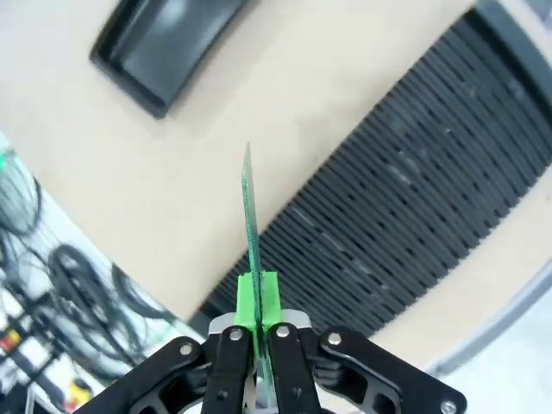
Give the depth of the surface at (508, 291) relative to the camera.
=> The surface at (508, 291) sits about 12.2in away.
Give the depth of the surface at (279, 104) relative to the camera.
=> The surface at (279, 104) sits about 11.7in away.
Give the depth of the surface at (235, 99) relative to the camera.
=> The surface at (235, 99) sits about 12.0in away.
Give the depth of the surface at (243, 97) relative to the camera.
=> The surface at (243, 97) sits about 11.9in away.
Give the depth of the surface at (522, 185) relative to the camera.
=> The surface at (522, 185) sits about 9.8in away.
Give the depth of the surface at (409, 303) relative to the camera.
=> The surface at (409, 303) sits about 12.5in away.
